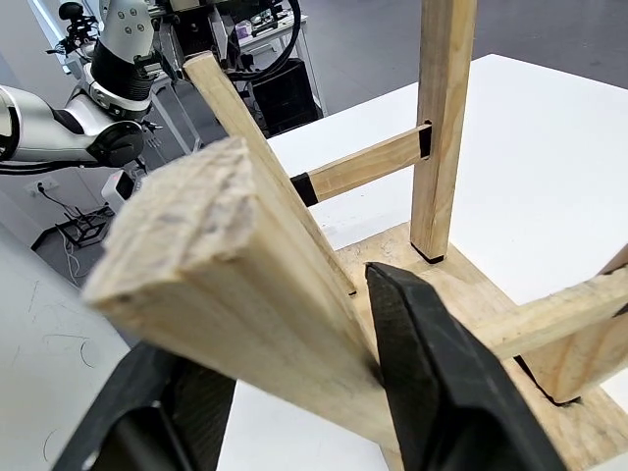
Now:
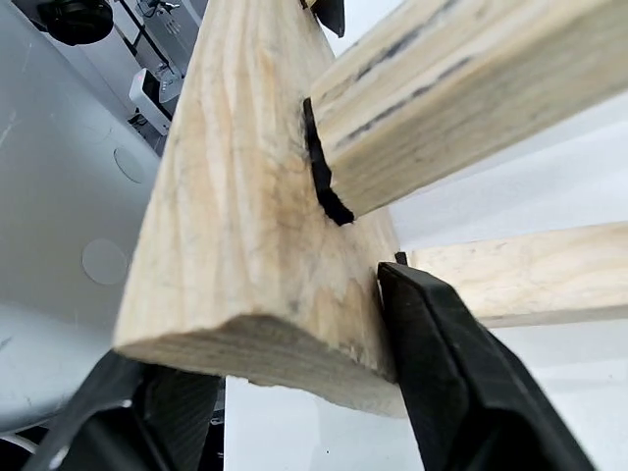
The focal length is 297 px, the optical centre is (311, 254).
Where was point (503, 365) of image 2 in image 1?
on the gripper
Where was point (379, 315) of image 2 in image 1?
on the gripper
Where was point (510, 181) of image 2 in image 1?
hidden
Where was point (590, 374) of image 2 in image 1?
out of view
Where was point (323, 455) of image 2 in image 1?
out of view
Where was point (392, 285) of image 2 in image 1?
on the gripper
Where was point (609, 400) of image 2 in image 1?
out of view
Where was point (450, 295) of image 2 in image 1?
on the gripper
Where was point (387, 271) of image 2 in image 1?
on the gripper
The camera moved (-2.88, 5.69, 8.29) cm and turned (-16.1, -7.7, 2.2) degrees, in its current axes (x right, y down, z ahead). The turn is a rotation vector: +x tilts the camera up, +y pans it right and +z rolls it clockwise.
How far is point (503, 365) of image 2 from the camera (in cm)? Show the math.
In image 1: it moves with the camera, so can't triangulate
Depth ~ 5.7 cm
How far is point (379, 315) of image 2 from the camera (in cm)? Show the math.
In image 1: it moves with the camera, so can't triangulate
Depth ~ 8.2 cm
